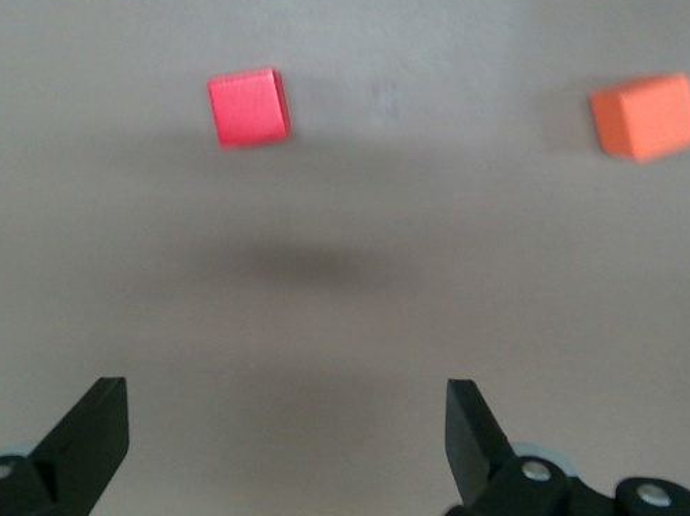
Q1. From the camera's angle, does the orange-red cube @ (646, 115) head right if it's pushed away from the red block @ (249, 105)?
A1. yes

Q2. Which side of the red block @ (249, 105) is the orange-red cube @ (646, 115) not on, right or left?
A2. left

